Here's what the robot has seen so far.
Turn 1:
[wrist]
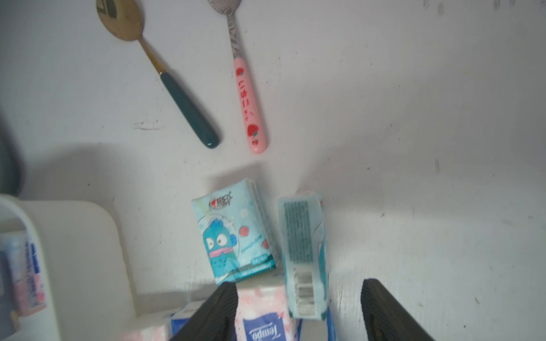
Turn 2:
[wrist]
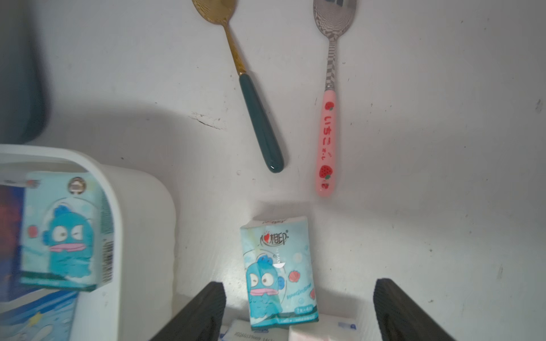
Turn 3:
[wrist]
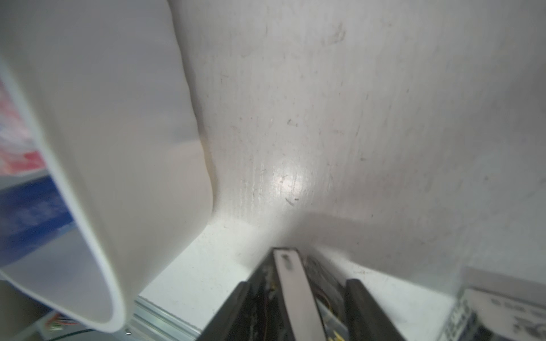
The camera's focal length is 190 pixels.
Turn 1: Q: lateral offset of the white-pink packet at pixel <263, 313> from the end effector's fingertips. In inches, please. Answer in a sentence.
Taken left-right from the claw, the white-pink packet at pixel <263, 313> is located 0.7 inches left.
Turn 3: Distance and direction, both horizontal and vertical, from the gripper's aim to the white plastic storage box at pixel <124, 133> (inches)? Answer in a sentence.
The horizontal and vertical correction to target the white plastic storage box at pixel <124, 133> is 2.3 inches left and 2.8 inches up.
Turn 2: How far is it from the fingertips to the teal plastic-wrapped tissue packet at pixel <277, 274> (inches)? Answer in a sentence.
The teal plastic-wrapped tissue packet at pixel <277, 274> sits 2.2 inches from the gripper's fingertips.
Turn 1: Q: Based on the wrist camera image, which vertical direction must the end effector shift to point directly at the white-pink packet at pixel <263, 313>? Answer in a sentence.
For pointing at the white-pink packet at pixel <263, 313>, the required shift in the wrist image is down.
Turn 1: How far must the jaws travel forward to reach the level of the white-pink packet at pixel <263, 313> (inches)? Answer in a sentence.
Looking down the gripper's axis, the fingertips are behind the white-pink packet at pixel <263, 313> by 0.8 inches.
